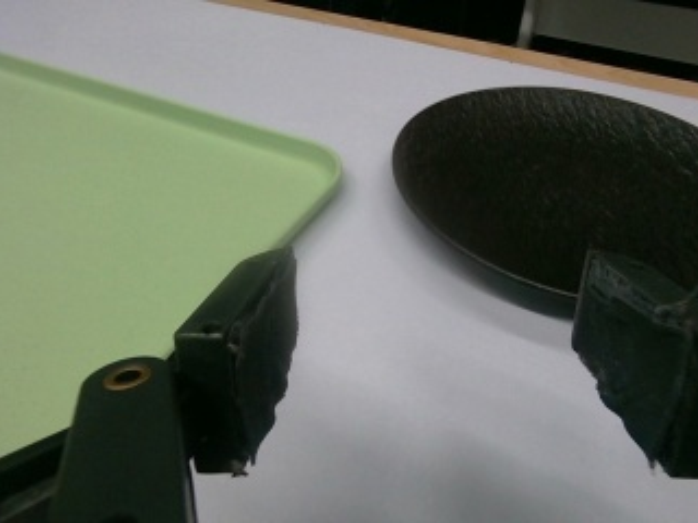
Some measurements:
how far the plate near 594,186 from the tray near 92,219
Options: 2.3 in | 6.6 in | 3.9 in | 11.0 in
11.0 in
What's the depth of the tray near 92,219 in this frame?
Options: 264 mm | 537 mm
264 mm
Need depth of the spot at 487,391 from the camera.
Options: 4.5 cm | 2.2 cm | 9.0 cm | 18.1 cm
18.1 cm
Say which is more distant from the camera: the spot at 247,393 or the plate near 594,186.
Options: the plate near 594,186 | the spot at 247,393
the plate near 594,186
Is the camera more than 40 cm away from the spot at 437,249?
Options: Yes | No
No
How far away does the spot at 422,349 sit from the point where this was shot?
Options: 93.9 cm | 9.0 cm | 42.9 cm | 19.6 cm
19.6 cm
